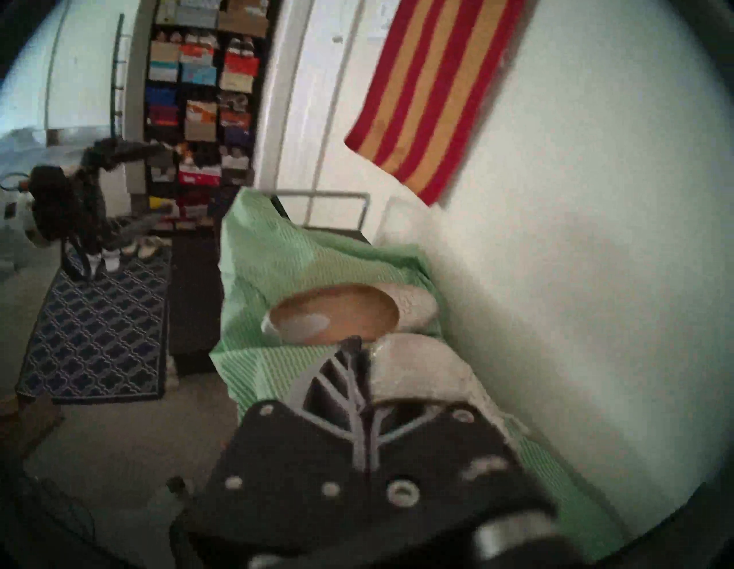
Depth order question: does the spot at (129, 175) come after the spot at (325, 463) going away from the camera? Yes
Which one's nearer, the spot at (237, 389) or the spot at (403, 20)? The spot at (237, 389)
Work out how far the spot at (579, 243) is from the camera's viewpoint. About 305mm
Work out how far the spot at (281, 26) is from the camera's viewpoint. About 1295mm
